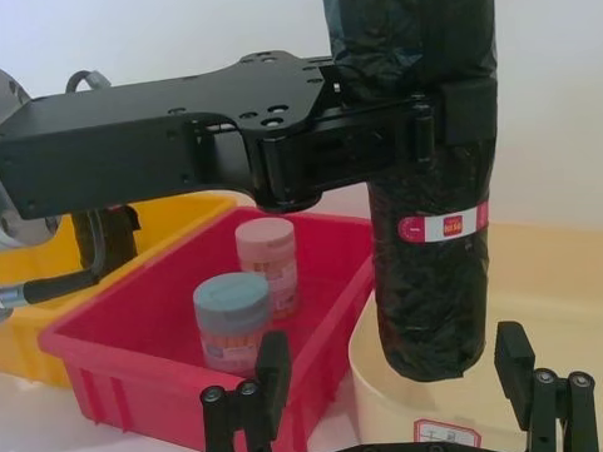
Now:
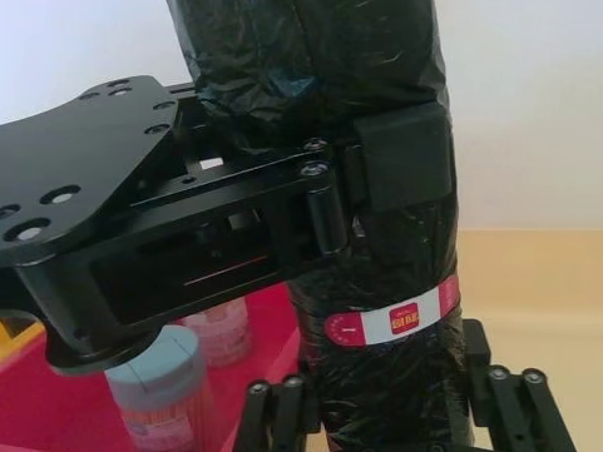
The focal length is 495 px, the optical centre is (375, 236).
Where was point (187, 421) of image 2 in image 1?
[255, 350]
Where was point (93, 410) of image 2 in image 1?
[163, 344]
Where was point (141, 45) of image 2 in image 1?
[222, 37]
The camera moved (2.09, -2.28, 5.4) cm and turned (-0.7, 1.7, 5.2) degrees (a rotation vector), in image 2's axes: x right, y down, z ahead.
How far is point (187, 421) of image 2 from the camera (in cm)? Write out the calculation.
Same point in image 1: (255, 350)
Lens distortion: small
Corrected for the turn = (255, 350) rotated by (0.7, -1.7, -5.2) degrees = (250, 356)
Disparity in y = 356 - 421 = -65 px
Pixels from centre = 356 - 236 = 120 px
Depth = (focal length * move down - pixels from centre * move ahead) / disparity = (495 * (-2.28) - 120 * 5.4) / (-65) = (-1128.6 - 648) / (-65) = -1776.6 / (-65) = 27.3 cm
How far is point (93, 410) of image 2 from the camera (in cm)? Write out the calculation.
Same point in image 1: (163, 344)
Lens distortion: small
Corrected for the turn = (163, 344) rotated by (0.7, -1.7, -5.2) degrees = (157, 359)
Disparity in x = 157 - 93 = 64 px
Pixels from centre = 157 - 375 = -218 px
Depth = (focal length * move right - pixels from centre * move ahead) / disparity = (495 * 2.09 - (-218) * 5.4) / 64 = (1034.55 - (-1177.2)) / 64 = 2211.75 / 64 = 34.6 cm
